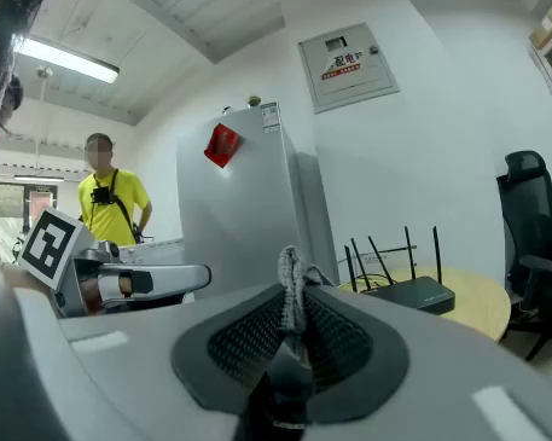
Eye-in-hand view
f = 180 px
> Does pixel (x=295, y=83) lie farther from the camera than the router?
yep
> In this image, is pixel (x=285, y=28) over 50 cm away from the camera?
yep
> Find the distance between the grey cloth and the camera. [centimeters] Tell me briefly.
10.8 cm from the camera.
